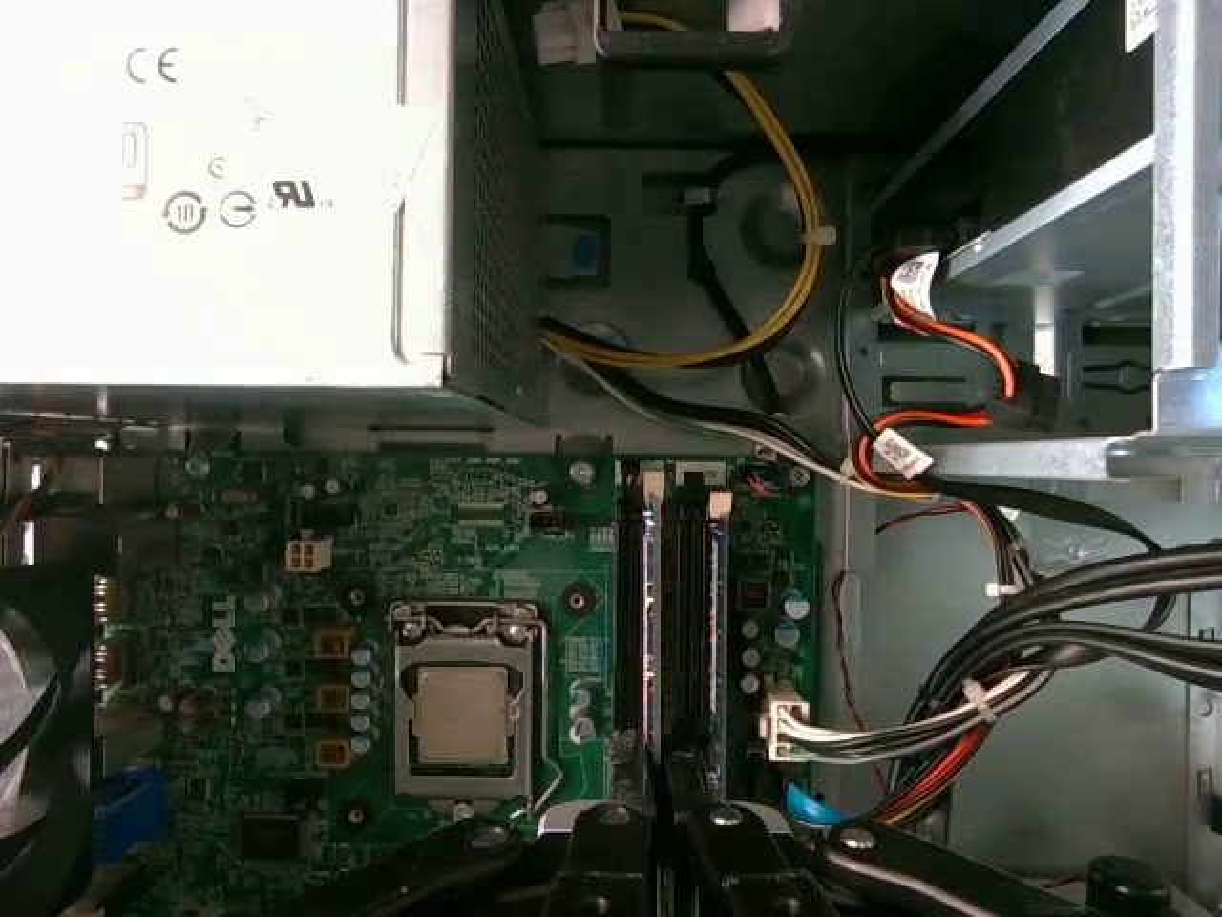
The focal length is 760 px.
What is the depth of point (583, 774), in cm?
25.6
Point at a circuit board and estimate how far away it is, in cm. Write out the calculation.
Pixel: (270, 640)
Edge pixels: (119, 687), (611, 679)
Size in pixels = √((611 − 119)² + (687 − 679)²) = 492 px
Real size ≈ 16.9 cm
Distance from the camera = focal length × real size ÷ size in pixels = 760 × 16.9 ÷ 492 = 26.1 cm
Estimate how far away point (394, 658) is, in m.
0.26
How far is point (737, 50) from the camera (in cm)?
11.7
